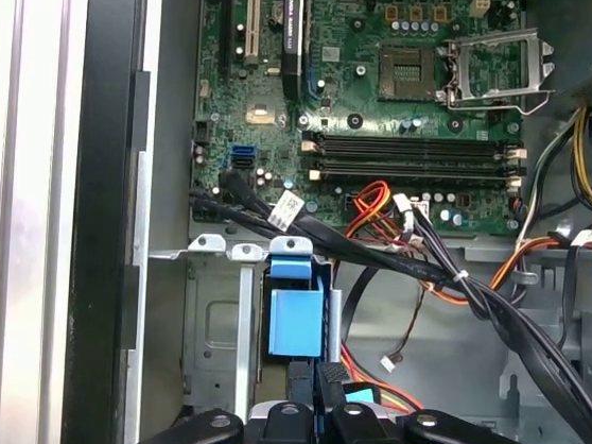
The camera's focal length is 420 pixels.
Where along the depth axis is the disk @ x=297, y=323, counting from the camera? 169 mm
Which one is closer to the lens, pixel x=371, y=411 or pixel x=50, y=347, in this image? pixel x=371, y=411
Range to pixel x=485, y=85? 316 mm
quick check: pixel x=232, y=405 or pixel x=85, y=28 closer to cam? pixel x=85, y=28
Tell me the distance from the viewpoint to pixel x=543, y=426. 284 mm
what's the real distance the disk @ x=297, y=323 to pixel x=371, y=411 59 mm
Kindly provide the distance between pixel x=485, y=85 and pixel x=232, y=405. 306 mm
